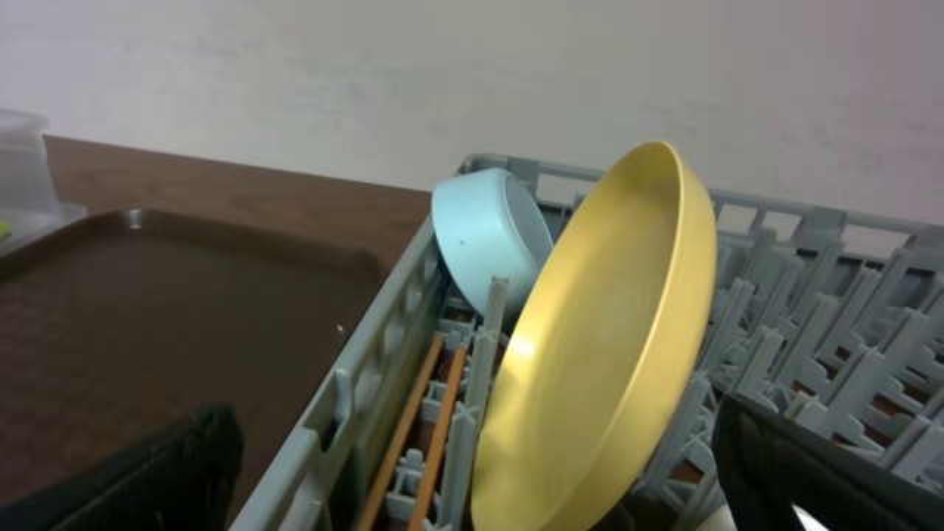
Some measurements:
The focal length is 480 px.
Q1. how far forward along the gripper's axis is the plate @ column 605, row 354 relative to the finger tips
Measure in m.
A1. 0.125

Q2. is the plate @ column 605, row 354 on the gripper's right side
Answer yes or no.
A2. Yes

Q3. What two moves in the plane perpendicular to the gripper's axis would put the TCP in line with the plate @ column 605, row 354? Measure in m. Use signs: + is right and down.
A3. [0.067, 0.068]

